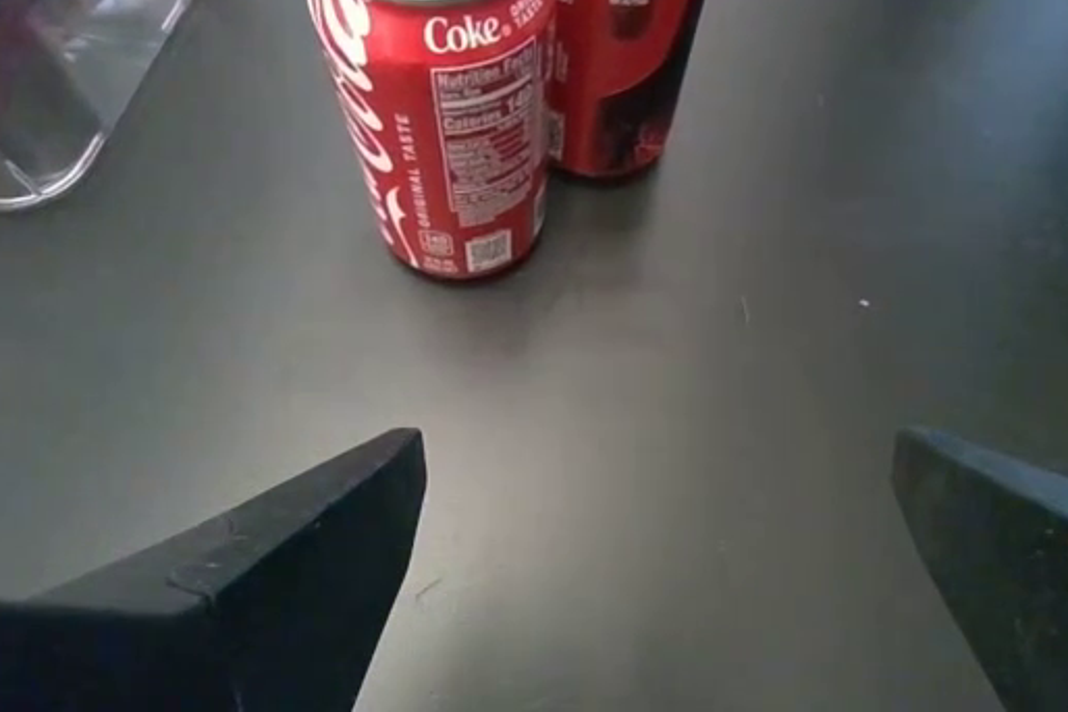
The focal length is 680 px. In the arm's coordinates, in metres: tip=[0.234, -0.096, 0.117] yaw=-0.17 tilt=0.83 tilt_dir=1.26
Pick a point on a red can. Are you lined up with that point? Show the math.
Red can: pixel (437, 36)
Spot straight below the gripper: (581, 574)
Offset right in the picture ~ -0.049 m
Offset up in the picture ~ 0.107 m
Picture right, in the arm's axes = (cos(yaw), sin(yaw)) = (cos(-0.17), sin(-0.17)) = (0.986, -0.169)
Picture up, in the arm's axes = (-sin(yaw), cos(yaw)) = (0.169, 0.986)
Move = offset right * picture right + offset up * picture up = -0.049 * (0.986, -0.169) + 0.107 * (0.169, 0.986) = (-0.030, 0.114) m
Target = tip + move = (0.234, -0.096) + (-0.030, 0.114) = (0.204, 0.018) m
Length of the move = sqrt((-0.030)**2 + 0.114**2) = 0.118 m
Lined up (within 0.02 m)? 0.118 >= 0.02, so no
